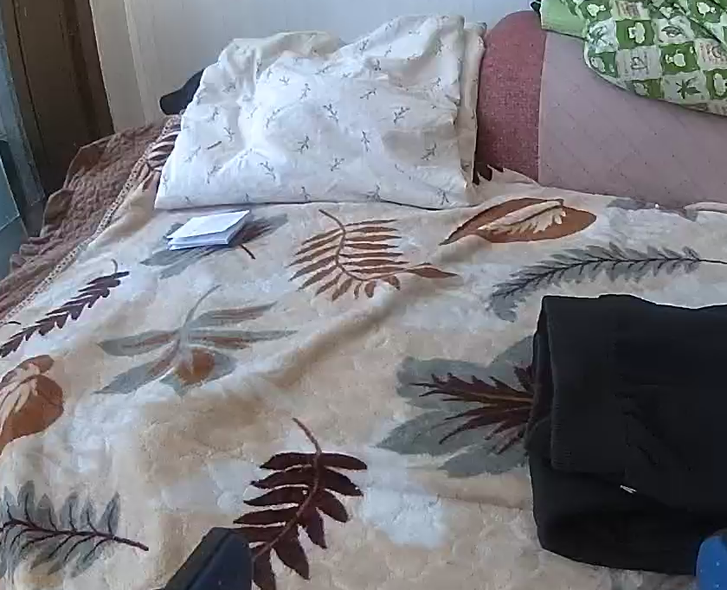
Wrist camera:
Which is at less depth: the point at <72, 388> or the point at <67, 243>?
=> point at <72, 388>
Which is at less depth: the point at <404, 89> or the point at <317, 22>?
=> point at <404, 89>
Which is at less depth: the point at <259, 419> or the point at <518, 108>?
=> point at <259, 419>
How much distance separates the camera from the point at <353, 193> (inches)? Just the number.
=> 22.8
